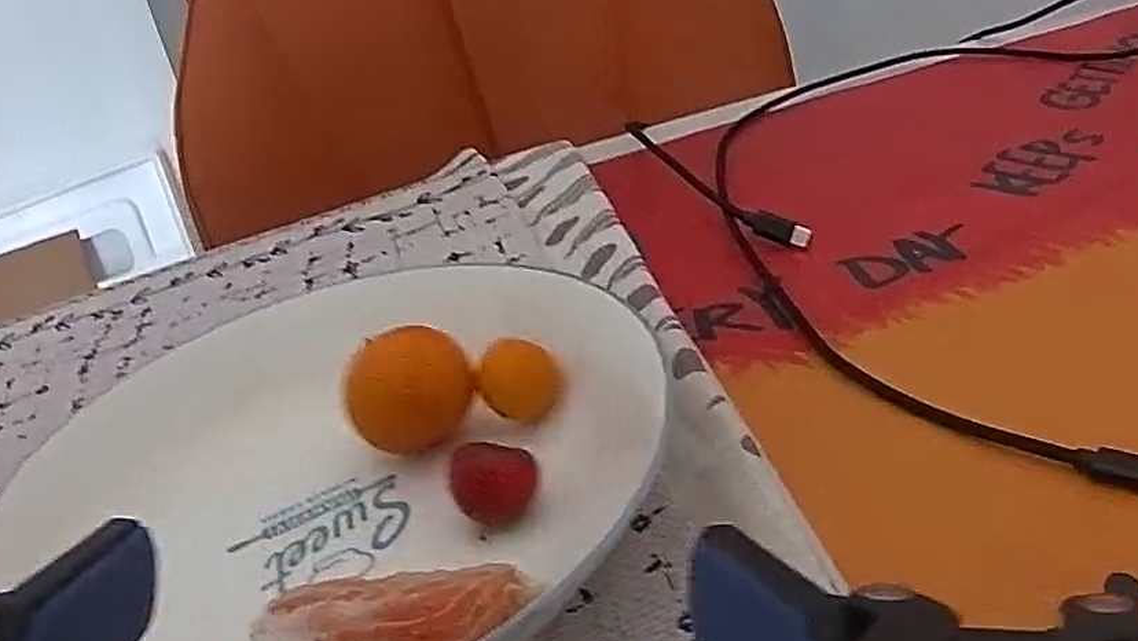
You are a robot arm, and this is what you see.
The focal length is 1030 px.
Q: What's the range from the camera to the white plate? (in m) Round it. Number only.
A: 0.34
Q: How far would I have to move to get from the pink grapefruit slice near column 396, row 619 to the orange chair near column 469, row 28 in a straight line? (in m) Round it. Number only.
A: 0.66
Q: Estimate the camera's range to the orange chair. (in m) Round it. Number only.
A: 0.82
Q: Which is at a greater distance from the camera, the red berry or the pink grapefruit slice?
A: red berry
